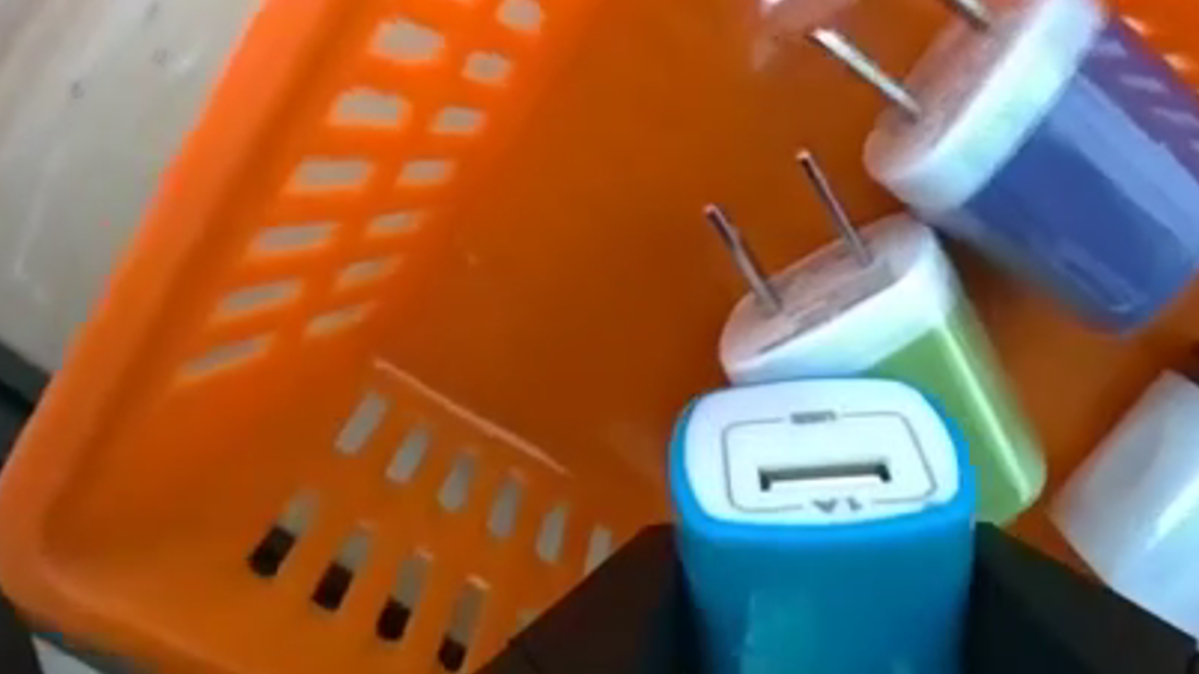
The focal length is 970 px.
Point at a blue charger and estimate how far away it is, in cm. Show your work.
Position in the image: (821, 466)
Edge pixels: (694, 598), (970, 575)
Span in the image = √((970 - 694)² + (598 - 575)²) = 277 px
Real span ≈ 2.4 cm
Depth = focal length · real span / span in the image = 970 · 2.4 / 277 = 8.4 cm
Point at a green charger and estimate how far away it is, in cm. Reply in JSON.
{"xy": [866, 311], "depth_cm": 10.3}
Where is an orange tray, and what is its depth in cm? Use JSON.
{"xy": [335, 466], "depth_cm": 11.1}
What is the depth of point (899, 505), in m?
0.080
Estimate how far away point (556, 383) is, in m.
0.135
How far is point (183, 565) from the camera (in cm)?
8.6
